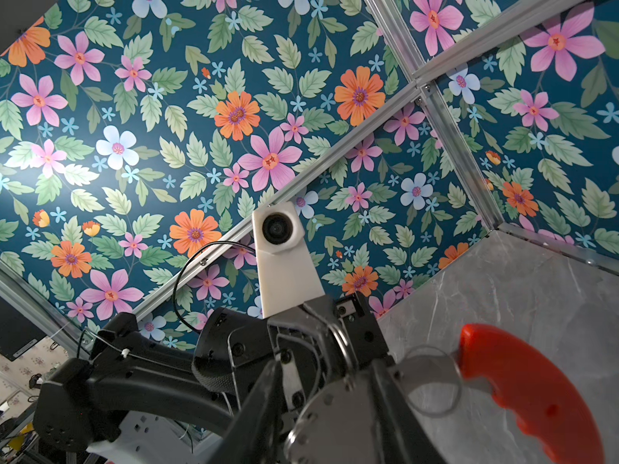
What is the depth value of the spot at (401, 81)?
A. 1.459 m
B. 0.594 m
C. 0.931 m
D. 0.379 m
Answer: B.
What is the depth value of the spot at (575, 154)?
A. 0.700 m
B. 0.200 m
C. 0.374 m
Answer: C.
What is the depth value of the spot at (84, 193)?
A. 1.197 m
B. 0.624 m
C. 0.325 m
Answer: B.
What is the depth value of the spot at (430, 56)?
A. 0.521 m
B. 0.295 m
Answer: A.
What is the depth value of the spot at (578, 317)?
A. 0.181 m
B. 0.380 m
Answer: B.
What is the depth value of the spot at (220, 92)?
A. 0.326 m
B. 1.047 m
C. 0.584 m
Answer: C.
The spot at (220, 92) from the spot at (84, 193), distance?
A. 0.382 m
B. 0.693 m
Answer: A.
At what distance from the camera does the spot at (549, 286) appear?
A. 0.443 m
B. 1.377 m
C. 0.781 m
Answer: A.
